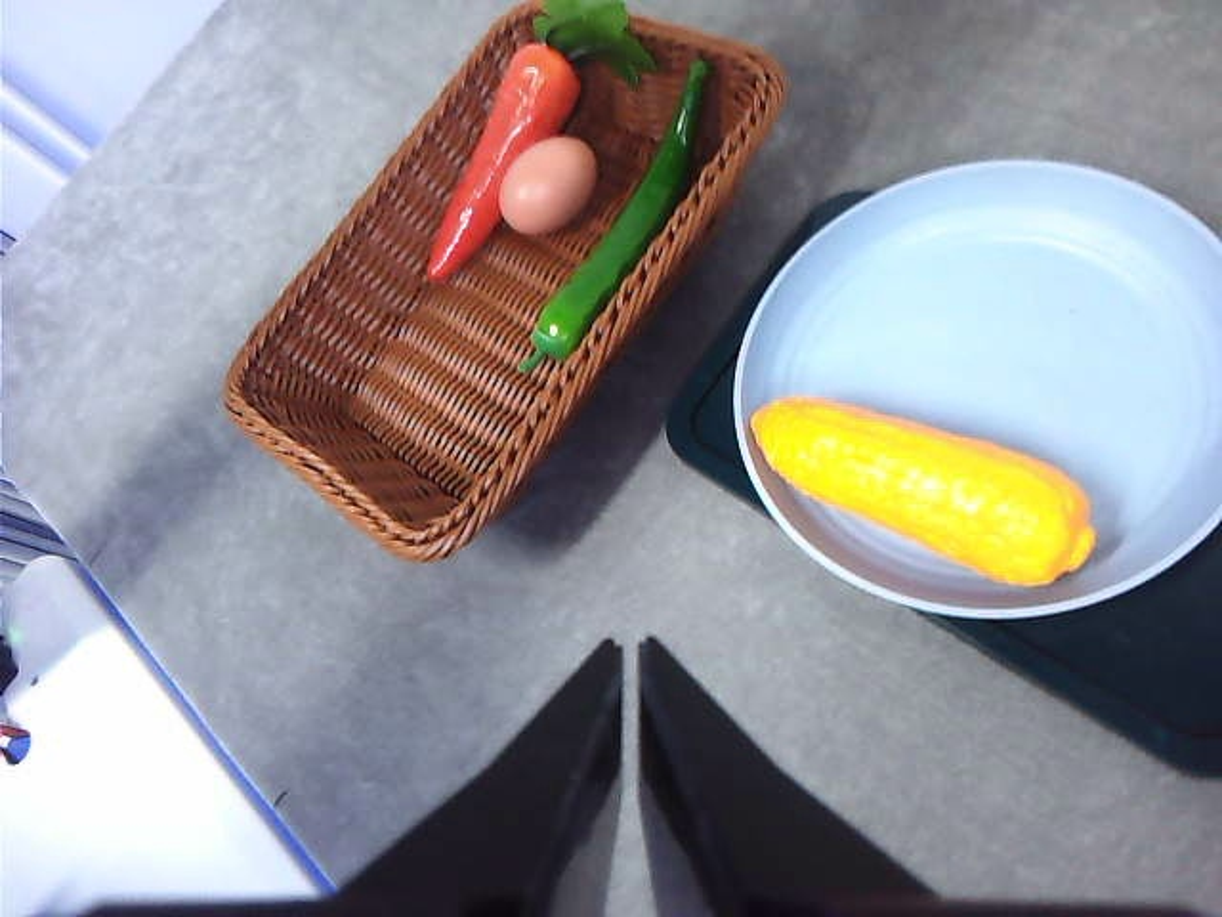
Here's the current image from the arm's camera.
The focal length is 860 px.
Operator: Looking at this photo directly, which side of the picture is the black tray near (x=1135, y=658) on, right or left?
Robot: right
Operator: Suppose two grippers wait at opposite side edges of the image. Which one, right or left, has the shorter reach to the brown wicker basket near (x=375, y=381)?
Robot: left
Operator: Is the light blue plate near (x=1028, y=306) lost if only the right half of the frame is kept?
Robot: no
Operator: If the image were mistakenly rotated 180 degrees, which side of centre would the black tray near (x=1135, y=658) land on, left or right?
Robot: left
